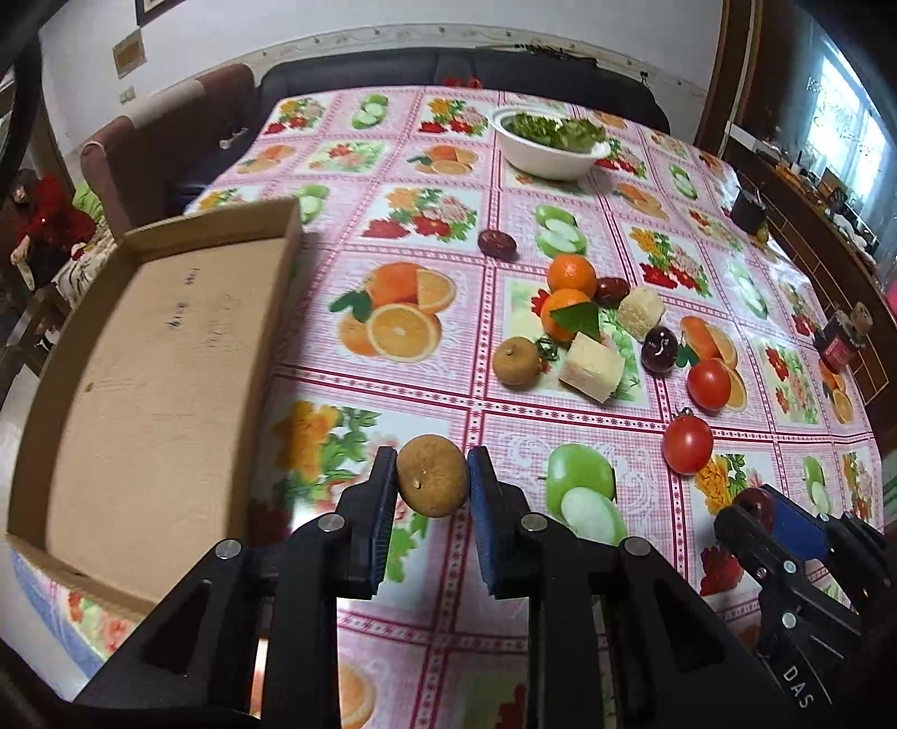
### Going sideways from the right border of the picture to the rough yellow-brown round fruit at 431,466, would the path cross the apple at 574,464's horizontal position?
yes

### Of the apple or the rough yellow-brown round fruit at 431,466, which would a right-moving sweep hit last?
the apple

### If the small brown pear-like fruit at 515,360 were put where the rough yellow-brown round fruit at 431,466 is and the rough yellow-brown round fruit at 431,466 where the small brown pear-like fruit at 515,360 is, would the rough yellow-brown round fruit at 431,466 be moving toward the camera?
no

